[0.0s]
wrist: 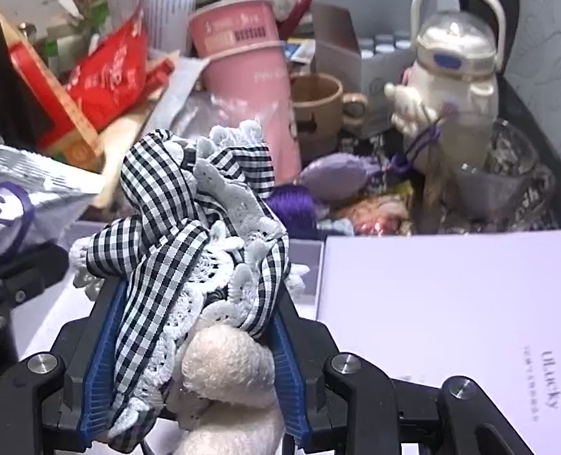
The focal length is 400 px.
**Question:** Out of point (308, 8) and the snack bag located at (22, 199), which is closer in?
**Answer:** Should be the snack bag located at (22, 199).

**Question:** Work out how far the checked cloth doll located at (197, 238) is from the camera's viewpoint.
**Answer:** Its depth is about 10.2 cm.

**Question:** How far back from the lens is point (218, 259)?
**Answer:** The camera is 10.1 cm from point (218, 259).

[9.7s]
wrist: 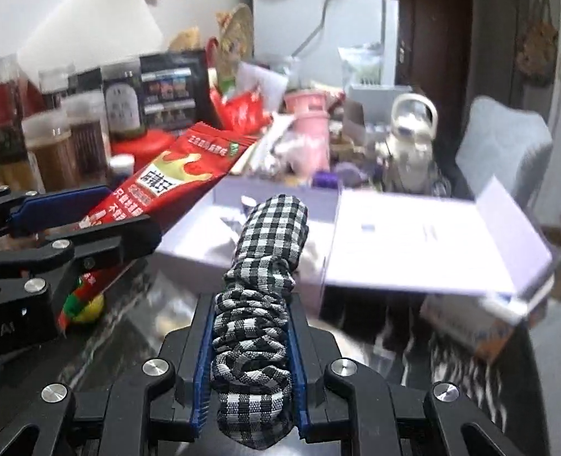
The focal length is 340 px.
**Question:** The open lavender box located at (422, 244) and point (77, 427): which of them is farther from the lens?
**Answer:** It would be the open lavender box located at (422, 244).

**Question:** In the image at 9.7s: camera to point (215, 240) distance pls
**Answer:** Maybe 50.1 cm.

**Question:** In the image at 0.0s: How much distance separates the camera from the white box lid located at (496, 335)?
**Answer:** The camera is 19.2 cm from the white box lid located at (496, 335).

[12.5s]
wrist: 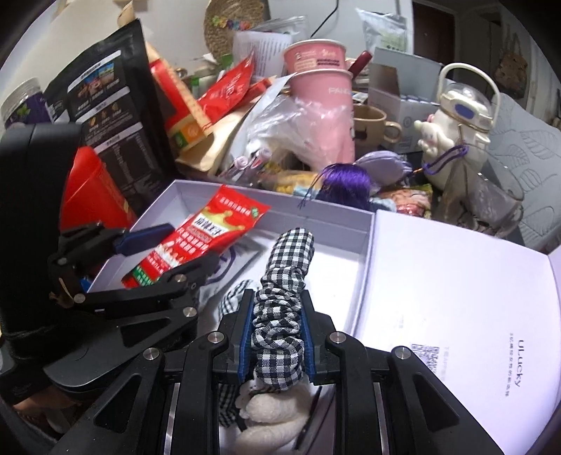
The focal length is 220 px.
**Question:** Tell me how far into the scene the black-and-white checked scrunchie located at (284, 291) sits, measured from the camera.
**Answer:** Its depth is about 10.6 cm.

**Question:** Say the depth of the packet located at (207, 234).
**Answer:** Close to 16.9 cm.

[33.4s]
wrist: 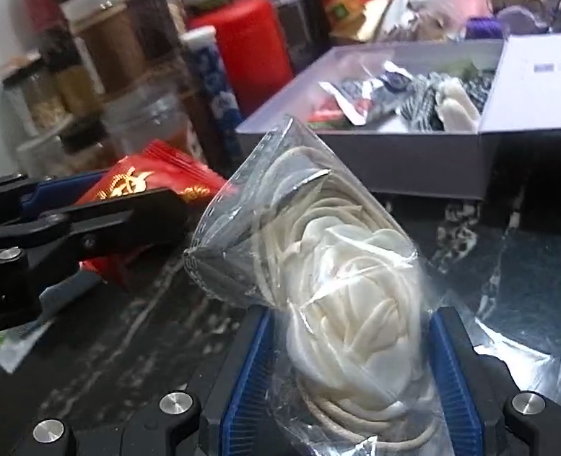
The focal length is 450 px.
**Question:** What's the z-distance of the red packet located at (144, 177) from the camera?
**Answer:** Depth: 16.4 cm.

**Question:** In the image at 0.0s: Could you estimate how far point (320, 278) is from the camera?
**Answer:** 24.7 cm from the camera.

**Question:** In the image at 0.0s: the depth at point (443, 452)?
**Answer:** It's about 6.9 cm away.

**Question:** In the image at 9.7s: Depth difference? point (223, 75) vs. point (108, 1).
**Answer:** Roughly 27.7 cm farther from the camera.

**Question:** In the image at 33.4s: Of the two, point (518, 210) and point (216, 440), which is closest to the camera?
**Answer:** Point (216, 440) is closer.

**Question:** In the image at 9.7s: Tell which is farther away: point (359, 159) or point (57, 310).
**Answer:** Point (359, 159) sits farther back.

